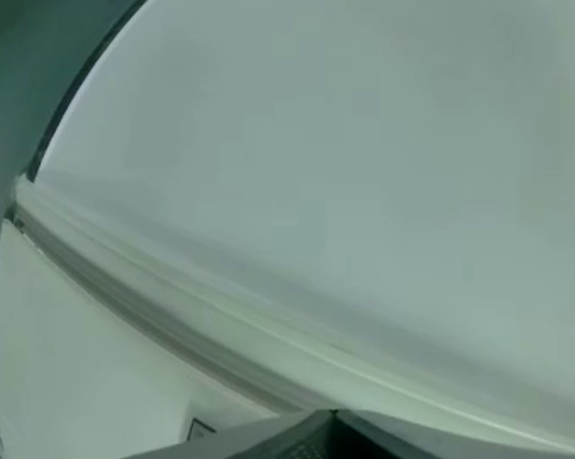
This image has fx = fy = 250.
What's the distance to the surface at (x=284, y=94) from the camera position?
A. 40.4 cm
B. 73.3 cm
Answer: A. 40.4 cm
How far is the surface at (x=484, y=166) away from the surface at (x=216, y=141)?
A. 25.0 cm
B. 15.5 cm
C. 65.3 cm
D. 40.4 cm
Answer: D. 40.4 cm
Give me the depth of the surface at (x=268, y=320).
A. 30.9 cm
B. 61.1 cm
C. 43.5 cm
Answer: A. 30.9 cm
Depth estimate for the surface at (x=216, y=141), please.
A. 25.3 cm
B. 15.4 cm
C. 67.9 cm
D. 41.4 cm
Answer: D. 41.4 cm
Compute the norm of the vector from the surface at (x=133, y=326) to the surface at (x=284, y=94).
A. 19.6 cm
B. 42.4 cm
Answer: B. 42.4 cm
Estimate the true distance between the surface at (x=106, y=270) and the surface at (x=268, y=320).
A. 14.5 cm
B. 29.9 cm
Answer: B. 29.9 cm
How far does the camera sit from the surface at (x=148, y=219)?
A. 41.3 cm
B. 60.9 cm
Answer: A. 41.3 cm
what is distance of the surface at (x=106, y=270) to the camera
A. 39.1 cm
B. 18.4 cm
Answer: A. 39.1 cm
